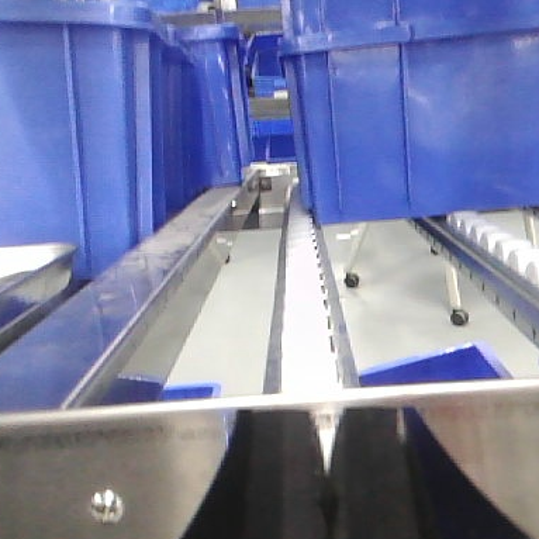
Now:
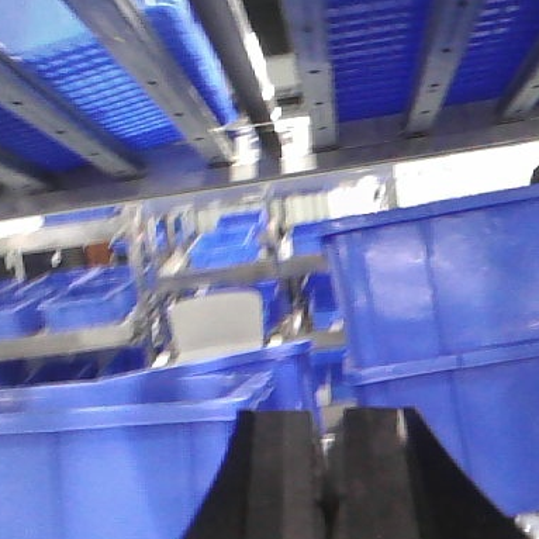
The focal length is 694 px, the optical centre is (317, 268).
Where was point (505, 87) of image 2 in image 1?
out of view
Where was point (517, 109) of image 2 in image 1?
out of view
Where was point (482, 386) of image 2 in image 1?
[433, 64]
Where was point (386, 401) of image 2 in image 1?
[321, 73]
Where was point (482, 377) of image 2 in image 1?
[434, 54]
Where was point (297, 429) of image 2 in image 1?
on the gripper
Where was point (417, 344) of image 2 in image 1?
[365, 7]
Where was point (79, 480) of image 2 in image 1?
out of view
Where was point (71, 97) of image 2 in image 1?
out of view
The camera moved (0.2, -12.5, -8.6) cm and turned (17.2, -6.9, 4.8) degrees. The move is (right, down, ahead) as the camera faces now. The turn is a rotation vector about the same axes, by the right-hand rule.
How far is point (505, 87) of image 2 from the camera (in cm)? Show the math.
Match in image 1: out of view, so can't triangulate
Depth by eye ≈ 76.6 cm
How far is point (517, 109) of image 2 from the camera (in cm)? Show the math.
Match in image 1: out of view, so can't triangulate
Depth by eye ≈ 75.9 cm
